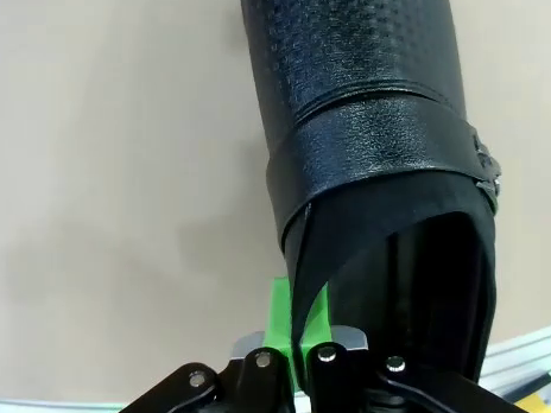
Q: How far is point [181, 309] from me, looking through this camera? Reply in plain English.
A: Point [181, 309] appears at a camera distance of 24.6cm.
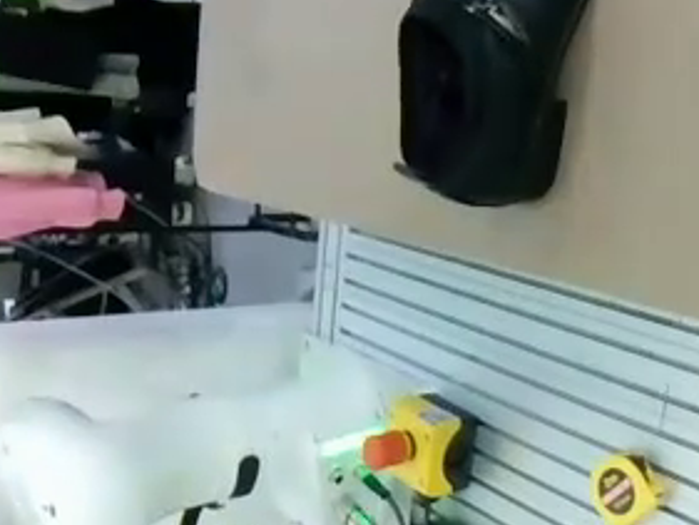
Q: How far is point [11, 439] from me, looking through this camera? Reply in plain English.
A: Point [11, 439] appears at a camera distance of 80.5cm.
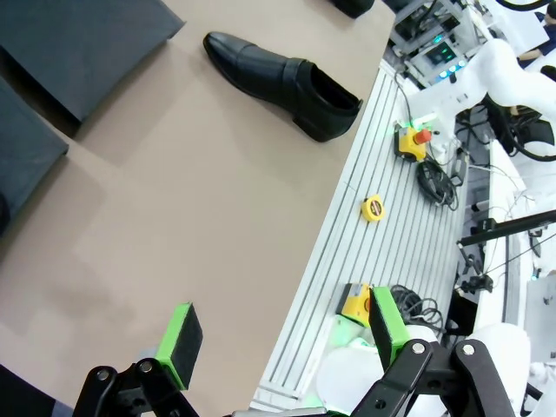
Q: How far is the stand near [79, 39] from me, looking through this camera? Reply in plain English.
A: The stand near [79, 39] appears at a camera distance of 28.4cm.
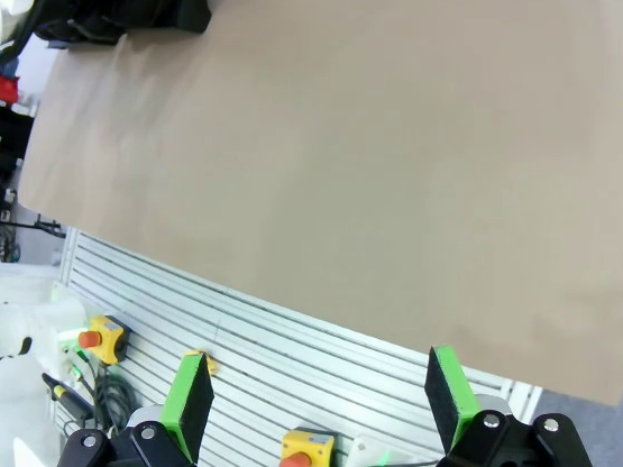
Q: How far is the slatted panel near [277, 346] from me, looking through this camera? Reply in plain English.
A: The slatted panel near [277, 346] appears at a camera distance of 64.9cm.
